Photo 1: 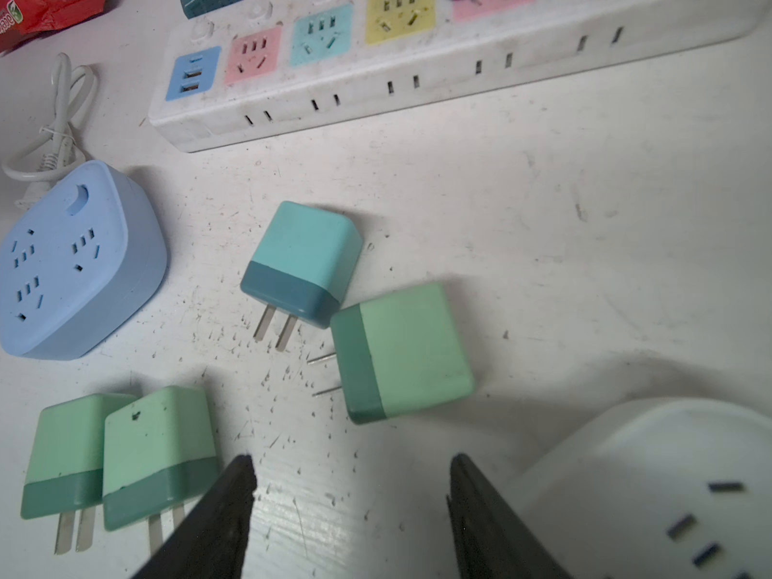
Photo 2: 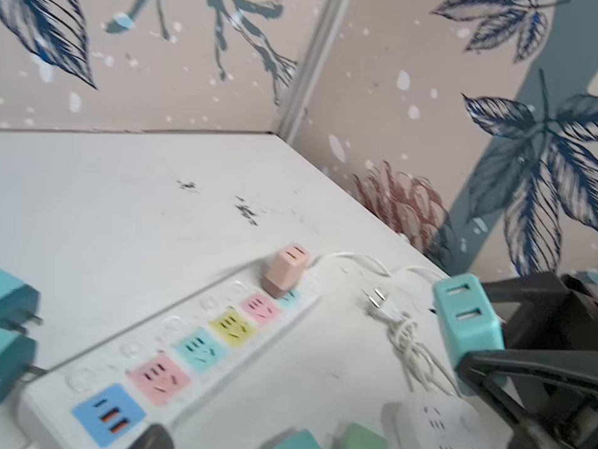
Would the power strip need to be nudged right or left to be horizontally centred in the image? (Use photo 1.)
right
